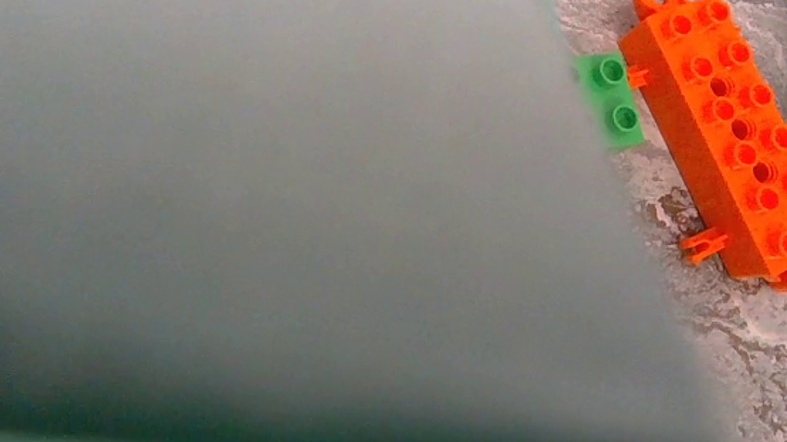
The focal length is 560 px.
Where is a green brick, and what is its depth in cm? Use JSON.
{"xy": [601, 72], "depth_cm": 17.6}
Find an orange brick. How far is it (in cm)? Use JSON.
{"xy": [759, 199], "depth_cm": 17.8}
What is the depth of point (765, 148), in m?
0.186
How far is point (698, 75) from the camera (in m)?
0.183
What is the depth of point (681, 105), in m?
0.188
